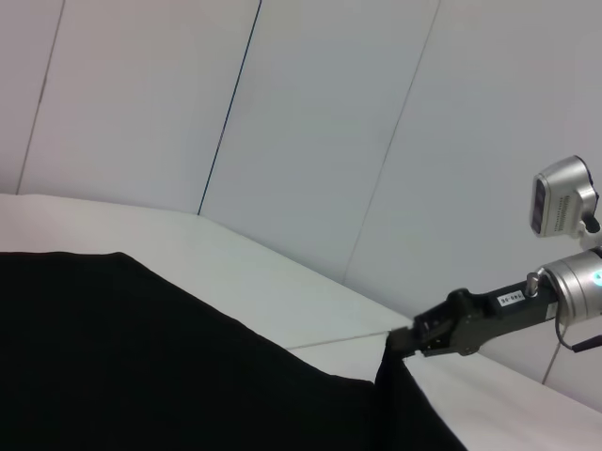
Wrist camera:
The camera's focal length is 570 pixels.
<question>Where in the image do you see the shirt, and how far from the camera (in inches)? Format: JSON</question>
<answer>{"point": [142, 357], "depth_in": 19.9}</answer>
<question>If I'm looking through this camera, how far away is the pale panelled wall seen at column 310, row 132? I need it in inches. Format: JSON</question>
<answer>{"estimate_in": 43.0}</answer>
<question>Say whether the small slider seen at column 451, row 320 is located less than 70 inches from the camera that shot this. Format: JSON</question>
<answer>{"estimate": null}</answer>
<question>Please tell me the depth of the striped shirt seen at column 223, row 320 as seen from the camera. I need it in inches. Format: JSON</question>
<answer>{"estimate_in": null}</answer>
<question>Compute the norm of the vector from the counter seen at column 283, row 292 to pixel column 71, row 132. I need it in inches. Format: JSON</question>
<answer>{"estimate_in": 18.1}</answer>
